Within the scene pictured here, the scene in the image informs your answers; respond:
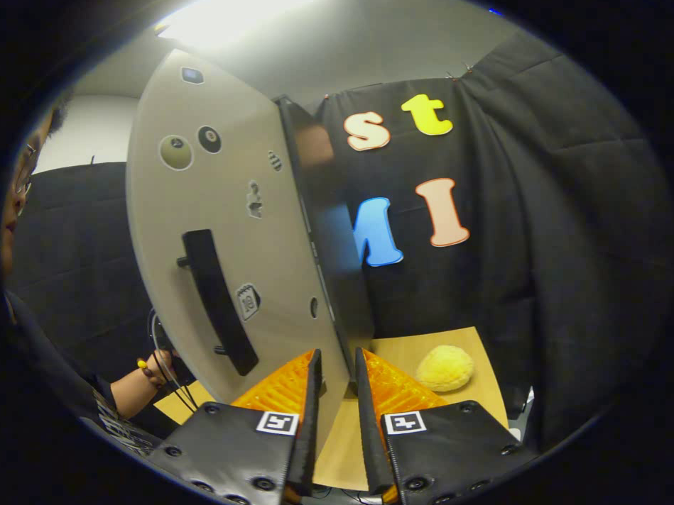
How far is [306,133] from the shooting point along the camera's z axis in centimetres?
52.4

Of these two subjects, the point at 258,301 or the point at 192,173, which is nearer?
the point at 192,173

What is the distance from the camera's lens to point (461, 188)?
32.91 inches

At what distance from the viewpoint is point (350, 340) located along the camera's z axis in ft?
1.697

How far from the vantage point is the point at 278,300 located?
0.296 m

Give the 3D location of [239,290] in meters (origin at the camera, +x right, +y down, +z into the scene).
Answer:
(-0.103, 0.045, 0.221)

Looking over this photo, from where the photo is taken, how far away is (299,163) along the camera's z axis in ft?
1.449

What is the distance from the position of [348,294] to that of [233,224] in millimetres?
416

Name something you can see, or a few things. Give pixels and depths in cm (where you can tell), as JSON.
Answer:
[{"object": "dark handle", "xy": [219, 301]}, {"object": "wooden table", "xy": [392, 350], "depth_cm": 77.6}, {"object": "fuzzy yellow ball", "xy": [444, 368], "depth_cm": 45.2}]

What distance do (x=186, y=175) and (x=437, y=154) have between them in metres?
1.012

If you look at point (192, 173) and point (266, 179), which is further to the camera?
point (266, 179)

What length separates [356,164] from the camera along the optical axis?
97.4 cm

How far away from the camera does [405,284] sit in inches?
36.24

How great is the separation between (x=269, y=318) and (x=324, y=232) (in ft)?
0.934

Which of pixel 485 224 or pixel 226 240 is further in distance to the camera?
pixel 485 224

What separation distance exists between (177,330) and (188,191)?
136mm

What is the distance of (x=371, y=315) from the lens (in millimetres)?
825

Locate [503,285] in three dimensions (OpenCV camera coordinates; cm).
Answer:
(70.5, 15.4, 76.7)
